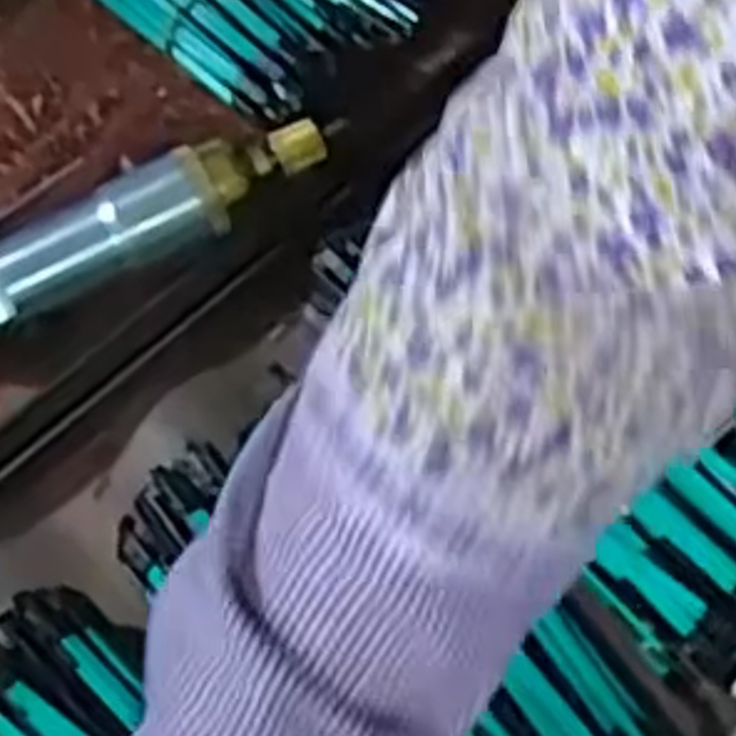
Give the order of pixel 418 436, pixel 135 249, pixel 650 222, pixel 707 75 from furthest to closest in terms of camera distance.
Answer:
pixel 135 249
pixel 418 436
pixel 650 222
pixel 707 75

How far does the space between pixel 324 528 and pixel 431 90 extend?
13.08 inches

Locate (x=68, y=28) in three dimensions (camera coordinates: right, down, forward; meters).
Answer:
(-0.146, -0.166, 0.707)

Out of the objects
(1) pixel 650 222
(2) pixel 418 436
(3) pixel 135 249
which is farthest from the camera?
(3) pixel 135 249

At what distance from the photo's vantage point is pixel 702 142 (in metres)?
0.280

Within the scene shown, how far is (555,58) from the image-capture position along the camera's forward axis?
30.4 cm

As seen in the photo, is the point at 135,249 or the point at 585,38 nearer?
the point at 585,38

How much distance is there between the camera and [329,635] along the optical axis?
0.364 metres

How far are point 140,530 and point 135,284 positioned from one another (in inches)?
4.33

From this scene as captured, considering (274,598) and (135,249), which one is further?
(135,249)

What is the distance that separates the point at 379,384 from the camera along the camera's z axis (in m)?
0.347

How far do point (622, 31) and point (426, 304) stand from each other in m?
0.082

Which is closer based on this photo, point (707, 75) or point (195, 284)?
point (707, 75)

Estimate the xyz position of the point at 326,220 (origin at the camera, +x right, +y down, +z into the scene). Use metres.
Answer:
(-0.017, -0.062, 0.602)

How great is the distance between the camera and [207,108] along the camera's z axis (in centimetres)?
65.5

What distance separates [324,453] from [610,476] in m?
0.071

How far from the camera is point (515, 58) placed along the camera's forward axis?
313mm

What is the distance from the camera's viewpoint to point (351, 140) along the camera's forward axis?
617mm

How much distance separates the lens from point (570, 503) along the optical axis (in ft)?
1.151

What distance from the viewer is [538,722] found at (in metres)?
0.482

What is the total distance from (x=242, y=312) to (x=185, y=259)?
0.035m

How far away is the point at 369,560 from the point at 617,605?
181 mm

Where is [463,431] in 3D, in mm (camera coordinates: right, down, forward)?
(23, 15, 341)
